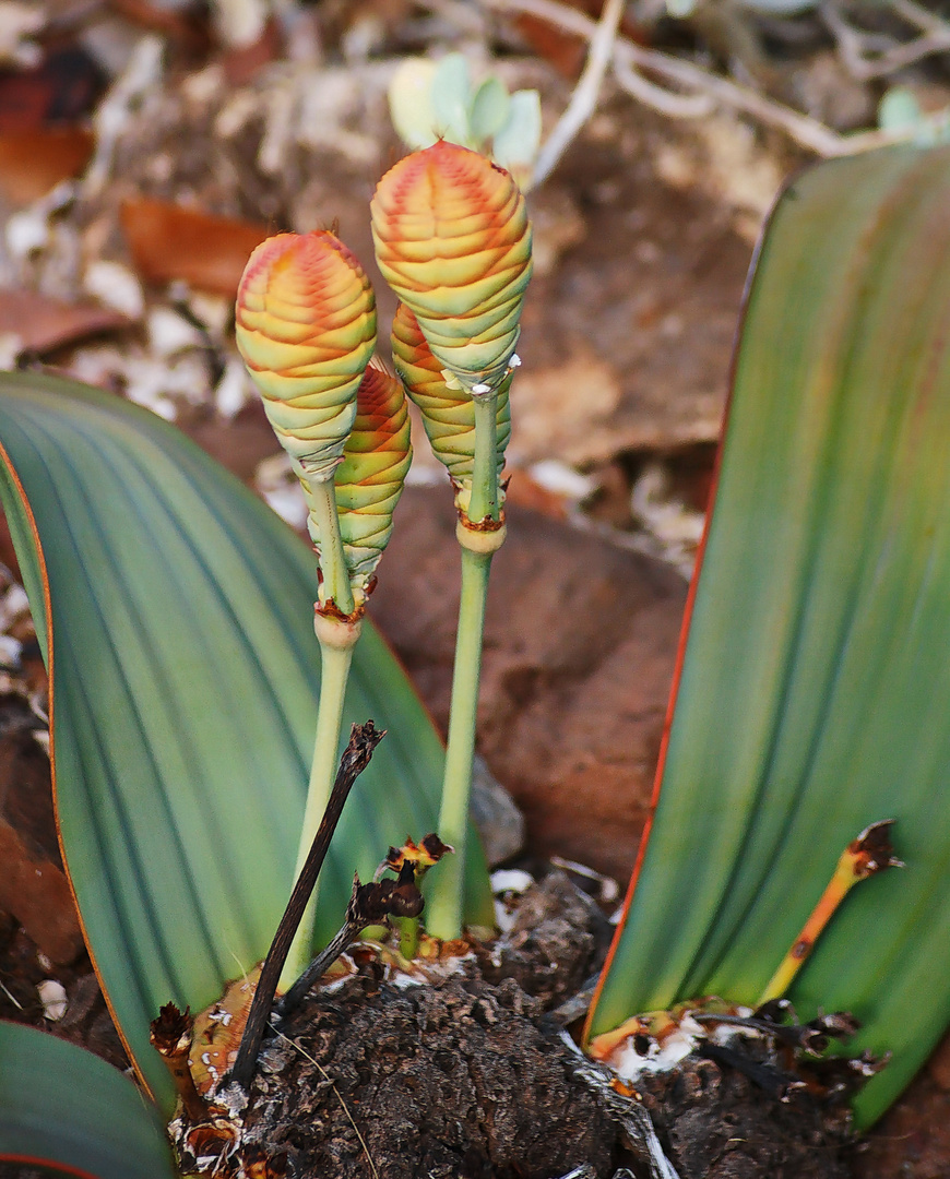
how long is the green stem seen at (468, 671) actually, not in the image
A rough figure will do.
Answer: About 4 in
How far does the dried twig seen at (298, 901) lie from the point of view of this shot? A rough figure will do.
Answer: About 11 in
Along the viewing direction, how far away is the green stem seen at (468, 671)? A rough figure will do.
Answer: About 11 in
